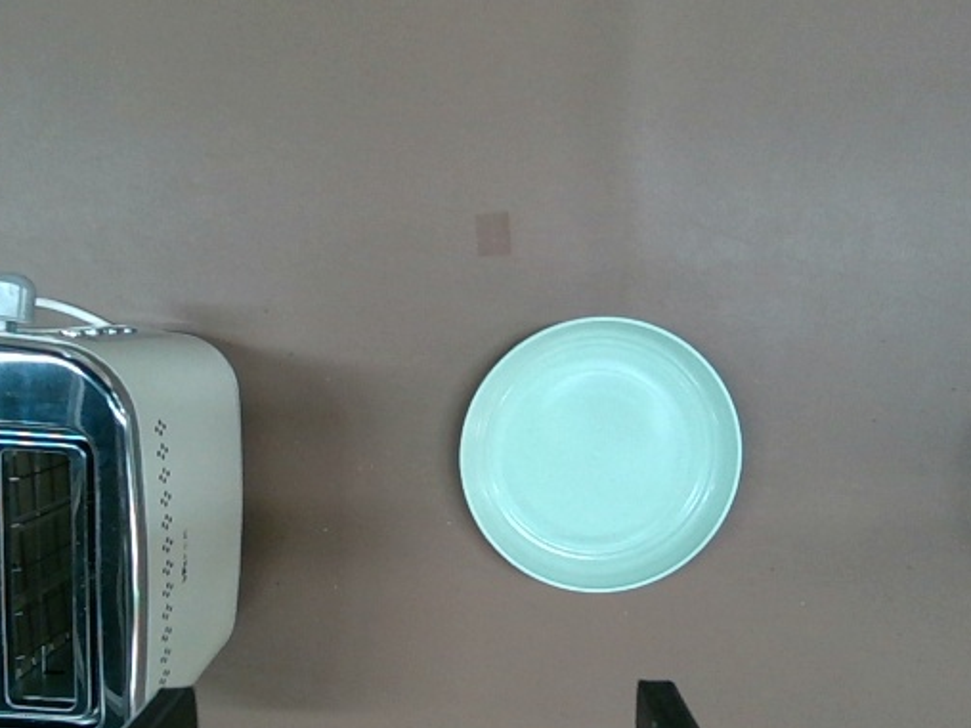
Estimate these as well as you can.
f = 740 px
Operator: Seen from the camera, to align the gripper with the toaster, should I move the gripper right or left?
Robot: left
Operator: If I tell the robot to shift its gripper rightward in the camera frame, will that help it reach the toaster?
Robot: no
